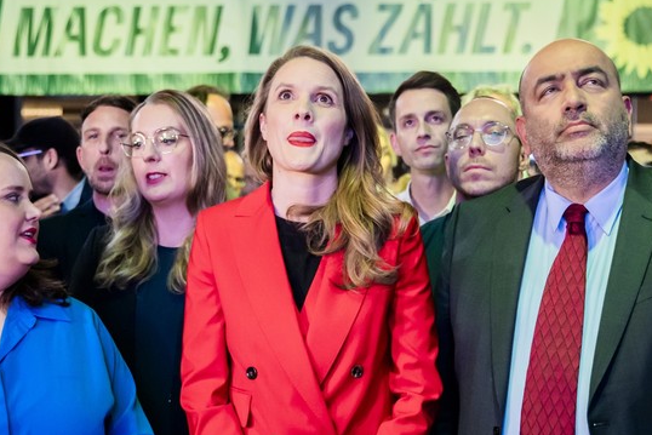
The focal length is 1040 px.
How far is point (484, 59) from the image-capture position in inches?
344

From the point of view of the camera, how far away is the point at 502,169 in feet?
10.3

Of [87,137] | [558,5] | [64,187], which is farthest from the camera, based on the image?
[558,5]

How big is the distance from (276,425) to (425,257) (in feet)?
2.08

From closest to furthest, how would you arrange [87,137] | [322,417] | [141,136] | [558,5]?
1. [322,417]
2. [141,136]
3. [87,137]
4. [558,5]

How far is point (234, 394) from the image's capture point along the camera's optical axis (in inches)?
90.6

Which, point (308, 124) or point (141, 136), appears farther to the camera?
point (141, 136)

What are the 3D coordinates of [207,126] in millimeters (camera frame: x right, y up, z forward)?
(-344, 264, 3024)

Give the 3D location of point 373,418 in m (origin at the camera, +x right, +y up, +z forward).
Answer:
(0.11, -0.45, 2.29)

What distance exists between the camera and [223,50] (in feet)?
29.5

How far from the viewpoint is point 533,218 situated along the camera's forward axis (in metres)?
2.35

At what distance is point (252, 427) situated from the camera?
7.47ft

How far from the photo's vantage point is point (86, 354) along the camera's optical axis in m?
2.34

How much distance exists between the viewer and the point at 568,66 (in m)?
2.29

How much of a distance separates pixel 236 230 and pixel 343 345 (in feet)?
1.22

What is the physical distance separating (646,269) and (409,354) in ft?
1.74

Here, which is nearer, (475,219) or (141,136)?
(475,219)

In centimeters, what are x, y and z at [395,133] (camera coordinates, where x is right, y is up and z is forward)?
(26, 31, 385)

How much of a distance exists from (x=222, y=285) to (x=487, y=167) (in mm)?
1109

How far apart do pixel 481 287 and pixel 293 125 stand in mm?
561

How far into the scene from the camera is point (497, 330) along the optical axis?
2237mm

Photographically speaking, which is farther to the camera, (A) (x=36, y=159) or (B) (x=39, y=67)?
(B) (x=39, y=67)

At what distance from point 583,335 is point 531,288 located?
0.16 meters
